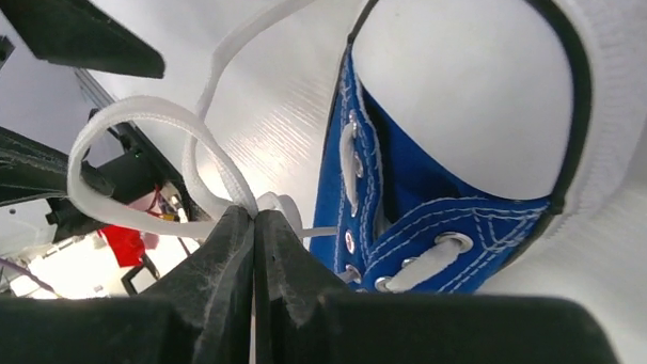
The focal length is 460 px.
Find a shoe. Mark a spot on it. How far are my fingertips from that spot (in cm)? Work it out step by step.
Where the fingertips would meet: at (255, 211), depth ~ 14.9 cm
Shoe: at (504, 54), depth ~ 9.5 cm
Ahead = object depth - fingertip depth = 9.5 - 14.9 = -5.4 cm
Right of the fingertips ~ 5.3 cm
Down from the fingertips ~ -3.9 cm
Straight-line distance = sqrt(ahead**2 + right**2 + down**2) = sqrt((-5.4)**2 + 5.3**2 + (-3.9)**2) = 8.5 cm
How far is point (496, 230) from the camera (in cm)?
12.1
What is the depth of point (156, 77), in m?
0.22
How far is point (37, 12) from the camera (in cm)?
20.5
